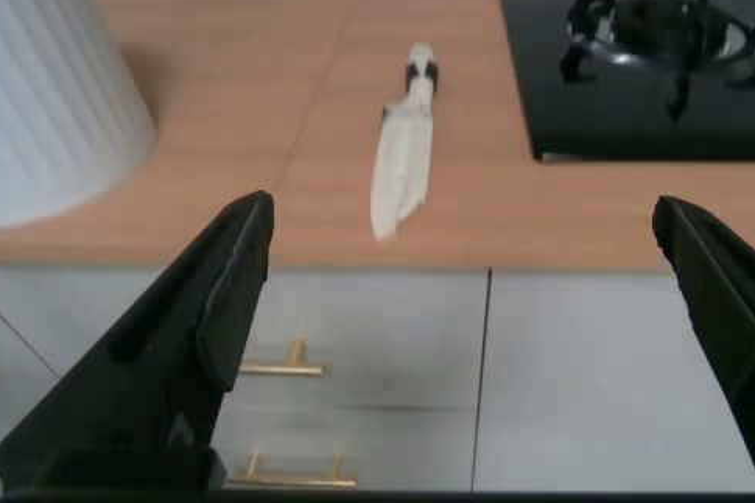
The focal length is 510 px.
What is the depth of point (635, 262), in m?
0.335
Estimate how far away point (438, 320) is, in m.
0.400
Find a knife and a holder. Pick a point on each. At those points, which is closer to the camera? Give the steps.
Knife: pixel (405, 145), depth ≈ 37.7 cm
Holder: pixel (21, 83), depth ≈ 31.9 cm
Compare the depths: 31.9 < 37.7
Answer: holder
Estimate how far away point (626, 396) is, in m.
0.466
